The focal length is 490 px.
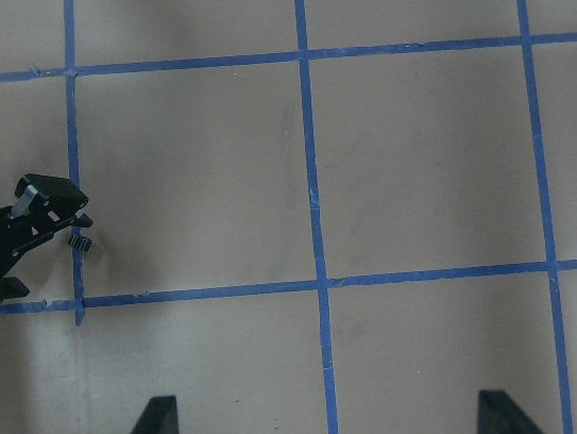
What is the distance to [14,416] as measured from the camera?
488mm

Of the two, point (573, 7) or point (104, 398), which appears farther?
point (573, 7)

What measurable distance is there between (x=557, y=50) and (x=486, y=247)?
22.5cm

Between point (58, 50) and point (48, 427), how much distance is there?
385mm

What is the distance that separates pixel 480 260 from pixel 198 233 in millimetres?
292

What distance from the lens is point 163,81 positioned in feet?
1.70

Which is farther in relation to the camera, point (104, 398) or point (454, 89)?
point (454, 89)

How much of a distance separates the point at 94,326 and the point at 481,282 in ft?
1.30

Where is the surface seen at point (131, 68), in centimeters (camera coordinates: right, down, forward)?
(-16.4, -15.5, 52.0)

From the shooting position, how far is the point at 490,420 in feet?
0.44

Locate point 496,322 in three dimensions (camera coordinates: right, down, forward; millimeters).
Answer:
(213, 108, 503)

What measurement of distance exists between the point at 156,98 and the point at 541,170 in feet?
1.34

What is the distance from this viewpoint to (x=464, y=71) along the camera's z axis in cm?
52.5

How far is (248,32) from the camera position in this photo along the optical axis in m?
0.53

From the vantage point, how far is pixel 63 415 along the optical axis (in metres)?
0.49

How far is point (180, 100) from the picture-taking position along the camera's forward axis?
0.52 meters

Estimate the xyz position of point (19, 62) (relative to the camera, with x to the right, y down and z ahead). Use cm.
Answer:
(-28.1, -16.2, 51.8)

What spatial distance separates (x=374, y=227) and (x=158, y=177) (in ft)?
0.75

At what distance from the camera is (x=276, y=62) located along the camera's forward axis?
52.3 cm

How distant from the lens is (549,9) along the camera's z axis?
53.2 cm
